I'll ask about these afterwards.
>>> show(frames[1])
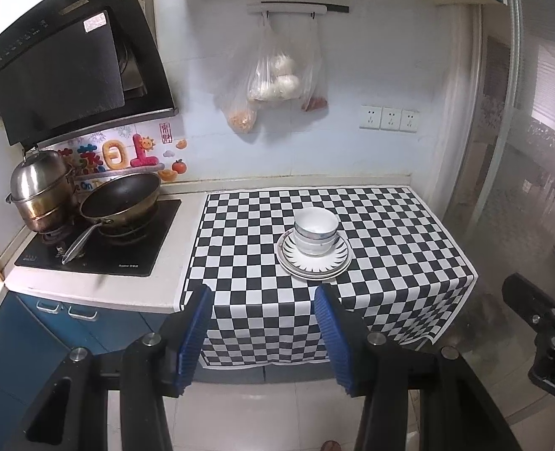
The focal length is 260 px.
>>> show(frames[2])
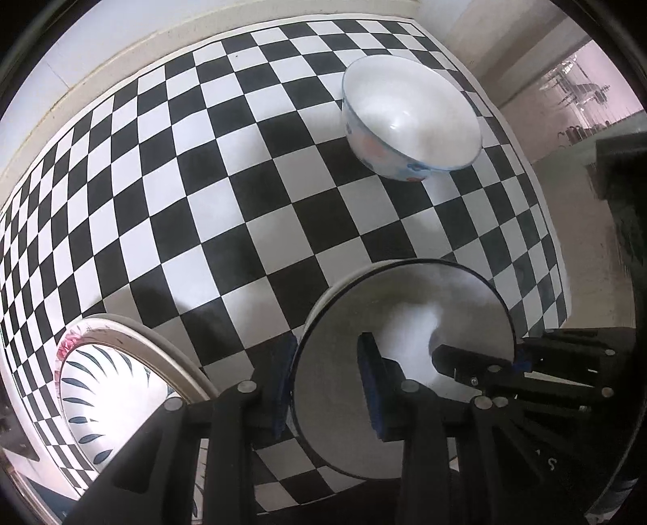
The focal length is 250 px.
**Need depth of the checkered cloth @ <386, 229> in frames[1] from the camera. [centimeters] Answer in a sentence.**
The camera is separated from the checkered cloth @ <386, 229> in frames[1] by 77.2 cm.

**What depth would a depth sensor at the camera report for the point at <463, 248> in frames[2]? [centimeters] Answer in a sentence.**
The point at <463, 248> in frames[2] sits 19.5 cm from the camera.

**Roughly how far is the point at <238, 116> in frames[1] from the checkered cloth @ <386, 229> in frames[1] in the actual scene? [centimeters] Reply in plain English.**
Straight-line distance, the point at <238, 116> in frames[1] to the checkered cloth @ <386, 229> in frames[1]: 60.5 cm.

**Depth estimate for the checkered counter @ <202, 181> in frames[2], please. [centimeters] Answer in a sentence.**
The distance from the camera to the checkered counter @ <202, 181> in frames[2] is 16.2 cm.

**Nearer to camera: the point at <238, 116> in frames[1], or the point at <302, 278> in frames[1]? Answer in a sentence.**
The point at <238, 116> in frames[1] and the point at <302, 278> in frames[1] differ in depth, and the closer of them is the point at <302, 278> in frames[1].

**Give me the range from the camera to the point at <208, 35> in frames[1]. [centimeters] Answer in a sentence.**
The distance between the camera and the point at <208, 35> in frames[1] comes out to 62.4 cm.

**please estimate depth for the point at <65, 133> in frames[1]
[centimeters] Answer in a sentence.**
From the lens, the point at <65, 133> in frames[1] is about 67.8 cm away.

